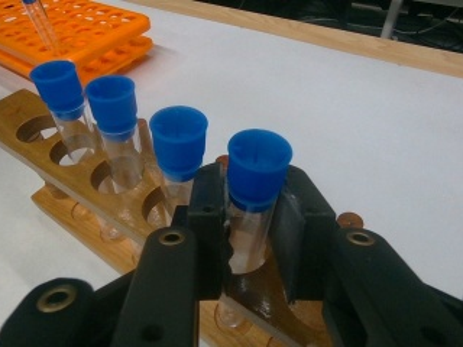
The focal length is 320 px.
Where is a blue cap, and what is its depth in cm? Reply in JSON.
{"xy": [180, 123], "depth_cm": 7.8}
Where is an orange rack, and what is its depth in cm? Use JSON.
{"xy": [99, 29], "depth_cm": 33.4}
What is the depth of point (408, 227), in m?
0.20
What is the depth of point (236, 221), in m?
0.08
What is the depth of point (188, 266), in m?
0.06
